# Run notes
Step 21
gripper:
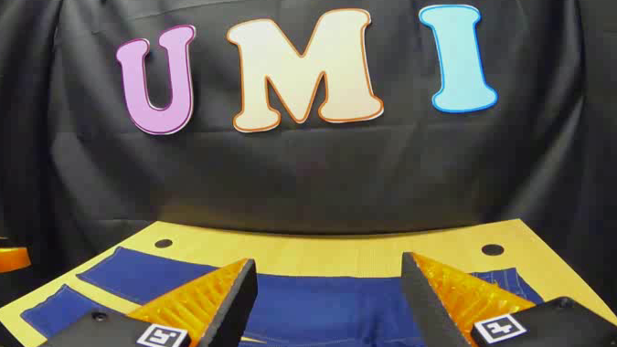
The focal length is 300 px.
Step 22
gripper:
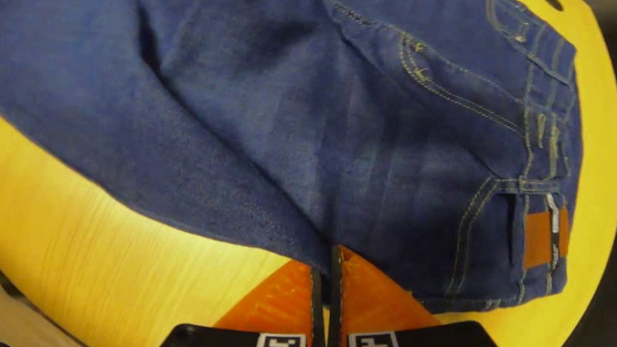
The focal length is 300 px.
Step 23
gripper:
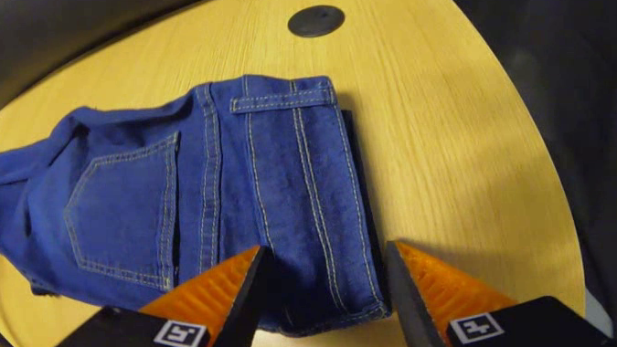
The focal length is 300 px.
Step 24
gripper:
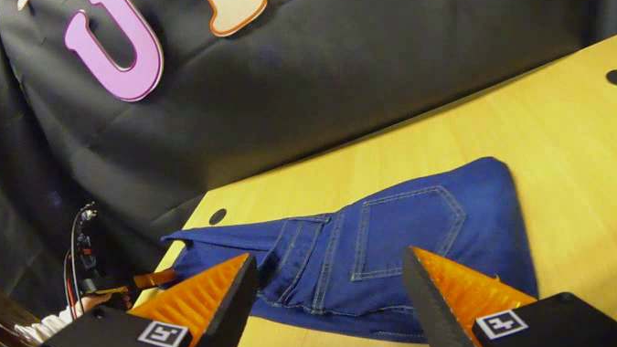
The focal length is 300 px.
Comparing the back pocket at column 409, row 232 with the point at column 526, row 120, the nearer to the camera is the back pocket at column 409, row 232.
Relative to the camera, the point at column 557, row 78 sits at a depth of 37cm.
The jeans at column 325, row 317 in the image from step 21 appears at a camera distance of 46cm.
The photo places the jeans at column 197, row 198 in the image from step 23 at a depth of 17cm.
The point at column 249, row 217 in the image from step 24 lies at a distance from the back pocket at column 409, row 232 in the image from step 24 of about 36cm.
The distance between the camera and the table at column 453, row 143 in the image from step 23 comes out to 16cm.
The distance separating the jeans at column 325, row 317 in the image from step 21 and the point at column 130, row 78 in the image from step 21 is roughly 80cm.
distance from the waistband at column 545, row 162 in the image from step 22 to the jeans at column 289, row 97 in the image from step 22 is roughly 18cm
